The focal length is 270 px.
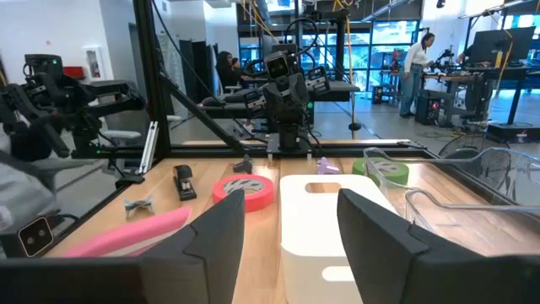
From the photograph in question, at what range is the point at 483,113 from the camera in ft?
13.31

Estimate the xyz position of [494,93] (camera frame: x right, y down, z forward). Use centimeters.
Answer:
(331.3, -87.7, 395.1)

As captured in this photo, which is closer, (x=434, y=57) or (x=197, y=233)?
(x=197, y=233)

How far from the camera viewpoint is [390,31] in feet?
16.23

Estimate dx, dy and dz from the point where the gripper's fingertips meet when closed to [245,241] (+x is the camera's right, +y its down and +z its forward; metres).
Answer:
(-0.044, 0.113, 0.299)

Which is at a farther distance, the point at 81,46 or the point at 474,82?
the point at 81,46

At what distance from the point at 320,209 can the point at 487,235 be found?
0.889ft

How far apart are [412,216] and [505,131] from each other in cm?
445.6

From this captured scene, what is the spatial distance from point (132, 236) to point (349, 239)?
0.30 metres

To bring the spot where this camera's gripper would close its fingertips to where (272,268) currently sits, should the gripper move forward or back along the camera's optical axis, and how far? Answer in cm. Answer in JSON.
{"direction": "forward", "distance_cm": 24.5}

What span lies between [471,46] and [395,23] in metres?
1.33

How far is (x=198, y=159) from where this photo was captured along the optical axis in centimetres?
77.7

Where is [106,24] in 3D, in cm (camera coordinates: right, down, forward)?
(-283.9, -228.2, 478.7)

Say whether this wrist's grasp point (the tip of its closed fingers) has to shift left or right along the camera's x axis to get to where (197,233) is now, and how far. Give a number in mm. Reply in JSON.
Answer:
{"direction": "left", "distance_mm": 28}

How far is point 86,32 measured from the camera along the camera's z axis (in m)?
4.57

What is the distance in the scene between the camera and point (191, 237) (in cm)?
6.7

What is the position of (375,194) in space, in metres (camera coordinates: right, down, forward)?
(0.149, 0.057, 0.380)

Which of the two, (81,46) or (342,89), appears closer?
(342,89)

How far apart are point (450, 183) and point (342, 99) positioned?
735mm

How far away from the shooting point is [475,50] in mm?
4052

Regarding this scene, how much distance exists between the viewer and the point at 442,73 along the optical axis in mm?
4551

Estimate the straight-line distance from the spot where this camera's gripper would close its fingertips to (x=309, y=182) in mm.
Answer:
328

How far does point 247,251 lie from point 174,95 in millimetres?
497

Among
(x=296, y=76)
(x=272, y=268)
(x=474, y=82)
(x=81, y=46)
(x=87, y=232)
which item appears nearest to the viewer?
(x=272, y=268)

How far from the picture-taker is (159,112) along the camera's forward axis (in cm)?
74.6

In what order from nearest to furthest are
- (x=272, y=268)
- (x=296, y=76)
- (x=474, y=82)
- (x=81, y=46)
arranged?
1. (x=272, y=268)
2. (x=296, y=76)
3. (x=474, y=82)
4. (x=81, y=46)

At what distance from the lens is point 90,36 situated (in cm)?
461.2
